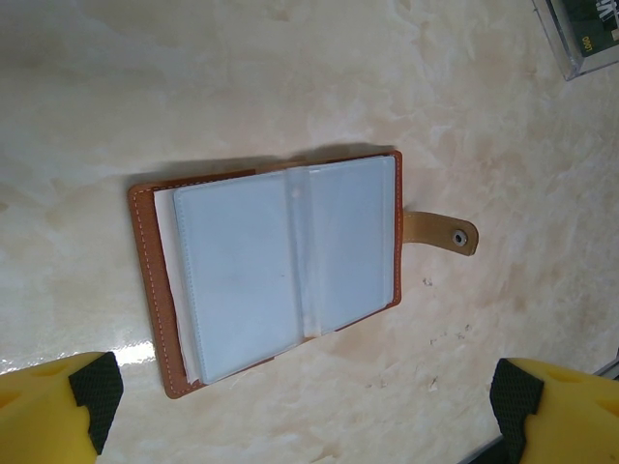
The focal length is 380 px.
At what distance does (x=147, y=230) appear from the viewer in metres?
0.160

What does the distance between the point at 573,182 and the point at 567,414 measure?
39.7cm

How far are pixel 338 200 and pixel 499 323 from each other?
244 mm

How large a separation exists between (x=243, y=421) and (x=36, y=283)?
0.426ft

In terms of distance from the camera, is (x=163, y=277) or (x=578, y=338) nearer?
(x=163, y=277)

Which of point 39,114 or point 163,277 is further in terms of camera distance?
point 163,277

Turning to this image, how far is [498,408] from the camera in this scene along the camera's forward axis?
3.60 inches

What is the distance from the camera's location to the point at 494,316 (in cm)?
34.7

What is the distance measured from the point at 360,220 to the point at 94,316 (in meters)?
0.141

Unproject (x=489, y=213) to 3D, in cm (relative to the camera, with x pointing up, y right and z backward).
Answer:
(1.8, 15.3, -30.9)

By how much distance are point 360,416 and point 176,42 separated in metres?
0.254

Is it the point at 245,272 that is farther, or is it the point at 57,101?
the point at 245,272

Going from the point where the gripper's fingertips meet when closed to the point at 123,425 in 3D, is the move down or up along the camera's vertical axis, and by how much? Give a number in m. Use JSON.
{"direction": "down", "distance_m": 0.055}

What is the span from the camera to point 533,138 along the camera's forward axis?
0.326 m

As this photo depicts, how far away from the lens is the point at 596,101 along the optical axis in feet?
1.237

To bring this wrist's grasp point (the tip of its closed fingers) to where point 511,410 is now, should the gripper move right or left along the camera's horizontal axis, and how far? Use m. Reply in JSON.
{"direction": "right", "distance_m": 0.047}

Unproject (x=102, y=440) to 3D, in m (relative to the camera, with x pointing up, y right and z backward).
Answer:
(-0.048, -0.047, -0.088)

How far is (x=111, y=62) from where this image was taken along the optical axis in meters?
0.145

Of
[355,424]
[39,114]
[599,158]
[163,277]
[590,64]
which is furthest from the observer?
[599,158]

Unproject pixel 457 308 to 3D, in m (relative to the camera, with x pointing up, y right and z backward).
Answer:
(-0.060, 0.127, -0.311)

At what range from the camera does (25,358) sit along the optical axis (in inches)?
5.85

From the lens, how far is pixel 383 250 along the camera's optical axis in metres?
0.234

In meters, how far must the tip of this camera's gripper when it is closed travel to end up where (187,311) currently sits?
0.095

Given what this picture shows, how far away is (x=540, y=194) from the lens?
0.350 meters

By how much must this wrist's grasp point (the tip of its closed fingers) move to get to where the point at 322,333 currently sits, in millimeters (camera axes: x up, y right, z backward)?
(-23, 10, -125)

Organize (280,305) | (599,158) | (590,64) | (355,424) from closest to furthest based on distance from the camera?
1. (280,305)
2. (355,424)
3. (590,64)
4. (599,158)

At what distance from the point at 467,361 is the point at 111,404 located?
31.9cm
